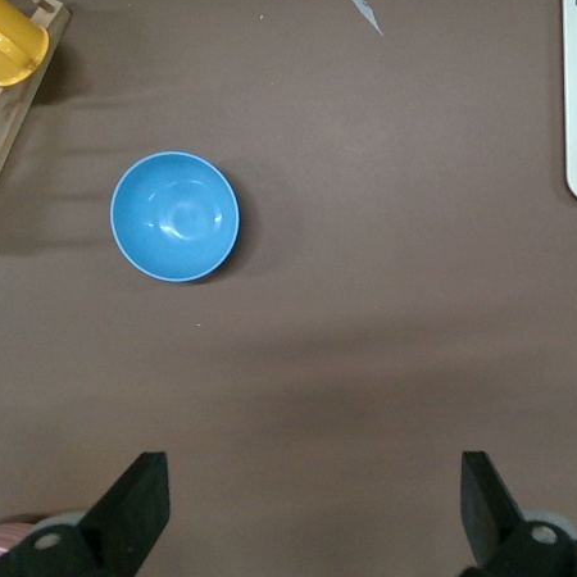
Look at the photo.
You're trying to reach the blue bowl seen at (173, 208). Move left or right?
Left
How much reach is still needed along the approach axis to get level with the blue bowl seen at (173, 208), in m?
0.394m
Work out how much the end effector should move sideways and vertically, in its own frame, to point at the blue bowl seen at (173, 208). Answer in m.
Left: 0.183m / up: 0.102m
